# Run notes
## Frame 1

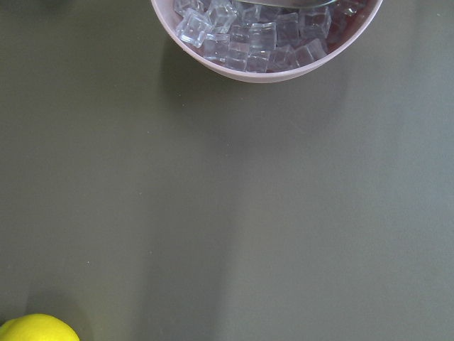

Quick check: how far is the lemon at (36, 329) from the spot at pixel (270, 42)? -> about 354 millimeters
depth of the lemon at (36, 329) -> about 316 millimeters
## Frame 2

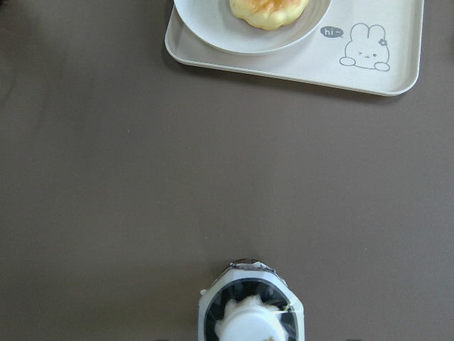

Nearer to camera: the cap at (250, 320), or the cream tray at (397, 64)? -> the cap
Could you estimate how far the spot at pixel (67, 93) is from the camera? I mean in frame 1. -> about 378 millimeters
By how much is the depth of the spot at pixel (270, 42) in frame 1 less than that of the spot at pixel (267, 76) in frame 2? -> 91 millimeters
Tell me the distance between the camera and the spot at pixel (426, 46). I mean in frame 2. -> about 399 millimeters
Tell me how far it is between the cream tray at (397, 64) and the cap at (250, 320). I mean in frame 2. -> about 362 millimeters
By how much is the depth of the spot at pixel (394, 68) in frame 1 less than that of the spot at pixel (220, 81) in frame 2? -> 57 millimeters
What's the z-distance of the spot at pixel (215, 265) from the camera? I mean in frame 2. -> about 353 millimeters
